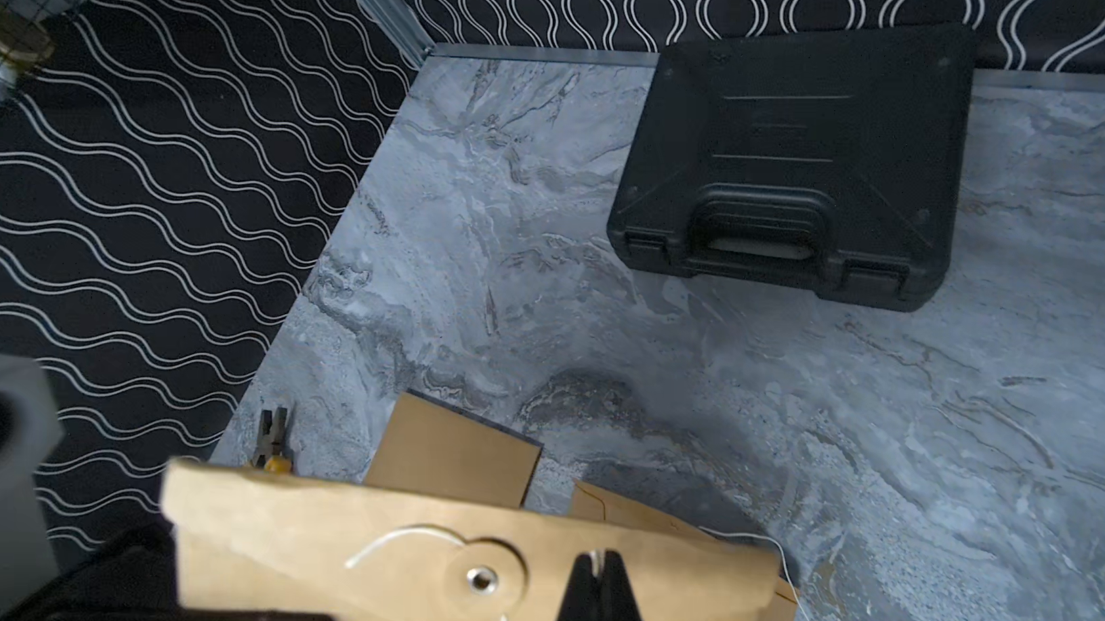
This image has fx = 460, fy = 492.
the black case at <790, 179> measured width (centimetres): 23.2
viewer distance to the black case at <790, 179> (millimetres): 327
